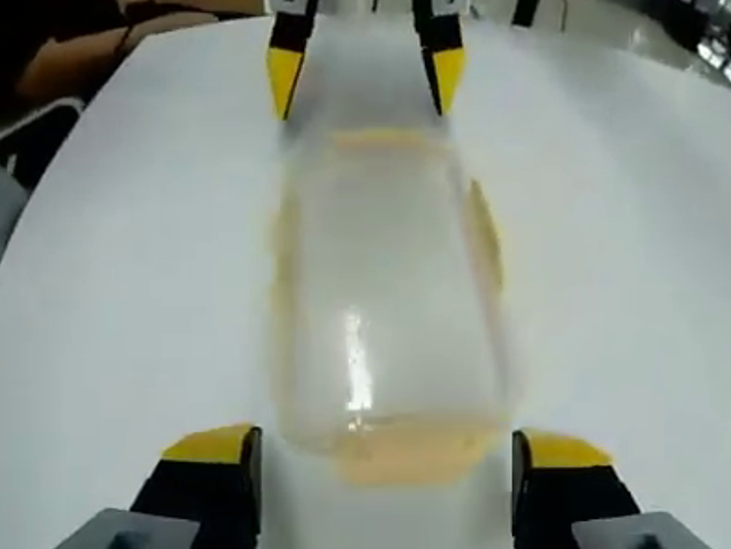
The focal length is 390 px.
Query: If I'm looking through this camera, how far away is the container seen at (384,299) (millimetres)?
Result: ~189 mm
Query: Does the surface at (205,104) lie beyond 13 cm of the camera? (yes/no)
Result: yes
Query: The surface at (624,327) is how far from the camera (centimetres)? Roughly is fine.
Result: ~18 cm
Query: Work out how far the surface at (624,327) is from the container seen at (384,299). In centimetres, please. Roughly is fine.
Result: ~13 cm
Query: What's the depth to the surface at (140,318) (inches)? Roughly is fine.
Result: ~7 in
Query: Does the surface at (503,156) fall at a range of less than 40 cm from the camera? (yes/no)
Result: yes
